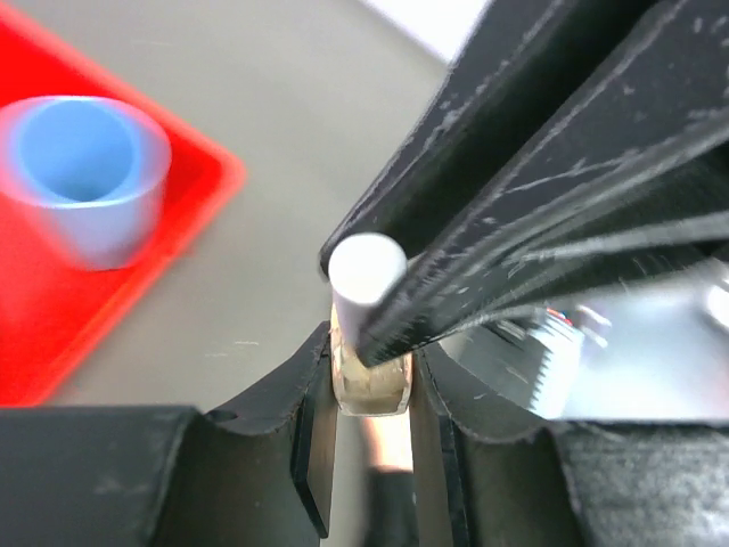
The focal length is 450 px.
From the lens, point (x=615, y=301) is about 60.2 cm away.
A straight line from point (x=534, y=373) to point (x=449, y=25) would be 50.9 cm long.
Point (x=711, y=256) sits 9.5 cm from the camera.
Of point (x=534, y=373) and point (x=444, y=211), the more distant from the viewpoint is point (x=534, y=373).
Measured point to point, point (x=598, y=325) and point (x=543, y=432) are 61.0 cm apart.
